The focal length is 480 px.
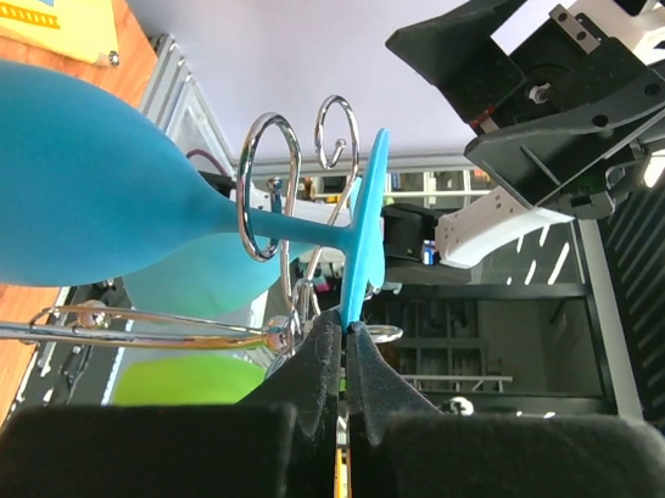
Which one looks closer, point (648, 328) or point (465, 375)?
point (648, 328)

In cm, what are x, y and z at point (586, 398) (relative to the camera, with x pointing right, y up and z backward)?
(210.9, -124.3, -383.9)

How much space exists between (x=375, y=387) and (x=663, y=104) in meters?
0.259

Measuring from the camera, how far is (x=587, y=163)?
10.97 inches

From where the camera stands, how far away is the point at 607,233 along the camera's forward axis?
4.315 metres

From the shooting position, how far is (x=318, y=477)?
56 mm

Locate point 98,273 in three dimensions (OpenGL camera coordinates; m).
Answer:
(-0.076, -0.008, -0.156)

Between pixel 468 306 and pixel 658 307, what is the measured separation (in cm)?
166.0

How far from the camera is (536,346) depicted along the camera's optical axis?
14.199 ft

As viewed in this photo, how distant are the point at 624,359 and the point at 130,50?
4.298m

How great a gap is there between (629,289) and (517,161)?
4.389m

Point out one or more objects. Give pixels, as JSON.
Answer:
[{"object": "sky-blue plastic wine glass", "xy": [70, 194]}]

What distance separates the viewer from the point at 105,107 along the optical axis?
0.155 meters

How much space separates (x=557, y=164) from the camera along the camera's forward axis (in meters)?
0.279

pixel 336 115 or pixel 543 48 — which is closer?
pixel 543 48

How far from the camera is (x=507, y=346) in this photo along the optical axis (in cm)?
443.1

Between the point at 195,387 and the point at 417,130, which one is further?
the point at 417,130

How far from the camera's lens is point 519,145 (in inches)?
10.15
